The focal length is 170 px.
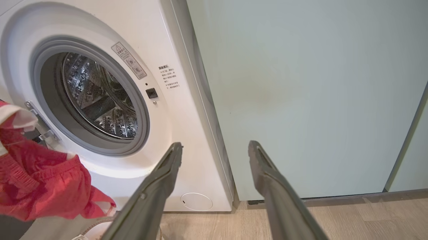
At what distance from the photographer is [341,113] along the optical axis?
0.34 metres

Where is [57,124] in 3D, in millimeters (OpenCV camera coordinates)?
(-470, 14, 476)

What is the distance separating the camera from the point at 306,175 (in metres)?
0.44

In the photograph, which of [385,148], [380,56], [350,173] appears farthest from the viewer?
[350,173]

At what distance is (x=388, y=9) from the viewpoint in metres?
0.24

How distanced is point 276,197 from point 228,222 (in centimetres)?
59.4

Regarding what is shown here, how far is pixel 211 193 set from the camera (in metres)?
0.52

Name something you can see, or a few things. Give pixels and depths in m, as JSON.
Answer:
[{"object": "cabinet", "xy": [300, 99], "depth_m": 0.332}, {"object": "clothes", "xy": [37, 180], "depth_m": 0.243}]

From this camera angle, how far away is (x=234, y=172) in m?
0.46

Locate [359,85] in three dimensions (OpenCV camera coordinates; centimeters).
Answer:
(28.1, -6.5, 30.5)

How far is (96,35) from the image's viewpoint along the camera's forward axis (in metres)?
0.32

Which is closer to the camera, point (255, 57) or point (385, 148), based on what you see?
point (255, 57)

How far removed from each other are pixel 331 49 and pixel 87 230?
2.620 ft

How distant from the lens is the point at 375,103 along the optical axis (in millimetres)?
319

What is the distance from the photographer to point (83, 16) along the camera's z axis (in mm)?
300

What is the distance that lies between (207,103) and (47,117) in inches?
19.53

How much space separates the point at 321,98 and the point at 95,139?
64.5 cm

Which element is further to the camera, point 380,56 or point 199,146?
point 199,146
